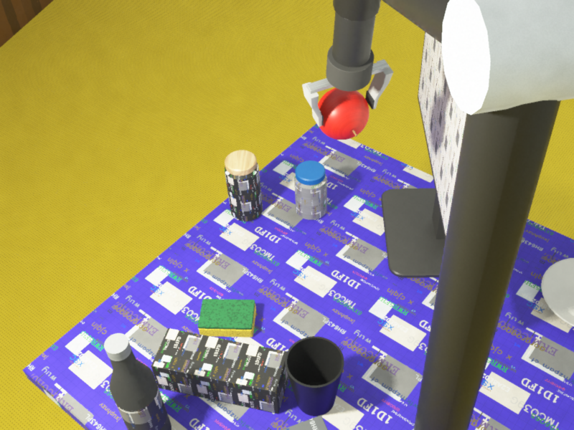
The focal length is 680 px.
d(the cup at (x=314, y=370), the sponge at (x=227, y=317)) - 6.9 inches
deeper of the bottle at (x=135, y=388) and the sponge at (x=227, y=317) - The sponge
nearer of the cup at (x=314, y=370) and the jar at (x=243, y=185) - The cup
